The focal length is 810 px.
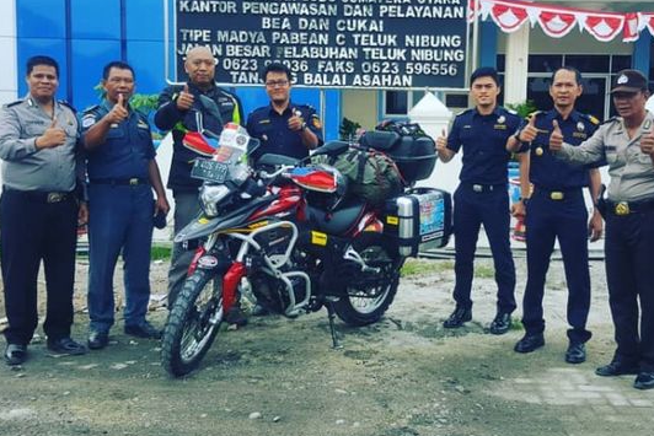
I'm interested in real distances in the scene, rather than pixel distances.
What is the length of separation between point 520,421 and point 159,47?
13132mm

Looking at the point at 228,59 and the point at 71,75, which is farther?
the point at 71,75

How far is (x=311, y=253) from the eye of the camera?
530cm

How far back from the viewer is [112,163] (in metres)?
5.32

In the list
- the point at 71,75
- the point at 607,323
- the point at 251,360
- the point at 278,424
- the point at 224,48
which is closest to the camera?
the point at 278,424

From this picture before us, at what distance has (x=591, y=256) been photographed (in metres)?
8.65

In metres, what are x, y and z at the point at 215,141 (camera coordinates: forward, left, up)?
(4.99, 0.68, 0.47)

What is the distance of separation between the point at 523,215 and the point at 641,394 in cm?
156

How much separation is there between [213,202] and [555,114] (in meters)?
2.30

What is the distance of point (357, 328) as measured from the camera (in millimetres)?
5808

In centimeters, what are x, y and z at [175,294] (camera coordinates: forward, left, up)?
(558, 103, -52)

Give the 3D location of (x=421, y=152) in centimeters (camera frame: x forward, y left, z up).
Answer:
(585, -68, 47)

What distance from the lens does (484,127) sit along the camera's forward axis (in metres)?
5.62

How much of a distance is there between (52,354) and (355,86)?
5.03m

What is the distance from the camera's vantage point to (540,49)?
1813 cm

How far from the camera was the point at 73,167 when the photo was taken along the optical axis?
5.11 metres

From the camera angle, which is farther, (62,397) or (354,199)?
(354,199)

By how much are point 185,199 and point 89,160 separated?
73 centimetres

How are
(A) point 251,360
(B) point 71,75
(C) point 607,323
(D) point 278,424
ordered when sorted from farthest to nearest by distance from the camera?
(B) point 71,75 → (C) point 607,323 → (A) point 251,360 → (D) point 278,424

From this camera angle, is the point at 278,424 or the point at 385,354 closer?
the point at 278,424

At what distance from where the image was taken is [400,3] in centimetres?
907

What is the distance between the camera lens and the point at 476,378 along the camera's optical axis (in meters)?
4.73

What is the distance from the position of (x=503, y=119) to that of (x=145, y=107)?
8.33 metres
